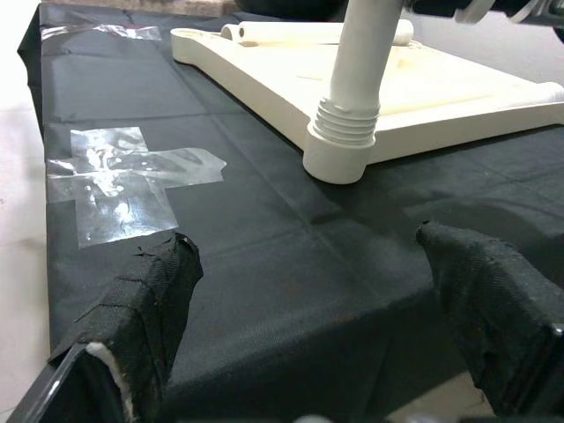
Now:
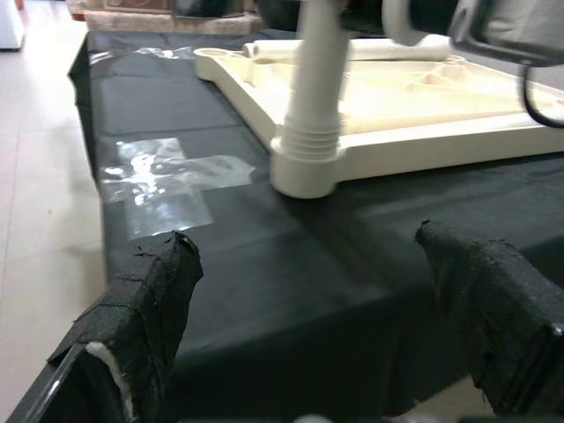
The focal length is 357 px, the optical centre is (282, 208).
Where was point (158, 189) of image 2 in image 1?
[116, 187]
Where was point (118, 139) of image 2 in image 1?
[71, 127]
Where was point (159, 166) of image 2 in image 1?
[118, 159]
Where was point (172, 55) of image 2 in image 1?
[135, 35]
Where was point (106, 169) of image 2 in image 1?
[54, 162]
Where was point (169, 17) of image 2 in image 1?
out of view
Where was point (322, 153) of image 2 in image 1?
moved
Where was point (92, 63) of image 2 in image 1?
[43, 38]
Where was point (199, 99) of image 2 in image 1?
[166, 83]
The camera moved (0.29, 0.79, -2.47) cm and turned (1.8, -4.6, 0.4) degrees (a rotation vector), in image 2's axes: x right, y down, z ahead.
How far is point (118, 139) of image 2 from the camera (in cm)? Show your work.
Match in image 1: (71, 127)
Lens distortion: small
With the camera's turn undone = (71, 127) rotated by (-1.8, 4.6, -0.4) degrees = (109, 143)
Parallax in x = 109 - 118 = -9 px, too small to triangulate
Estimated depth ≈ 32.1 cm
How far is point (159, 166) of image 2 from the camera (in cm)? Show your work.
Match in image 1: (118, 159)
Lens distortion: small
With the camera's turn undone = (118, 159) rotated by (-1.8, 4.6, -0.4) degrees = (152, 173)
Parallax in x = 152 - 159 = -7 px, too small to triangulate
Estimated depth ≈ 28.5 cm
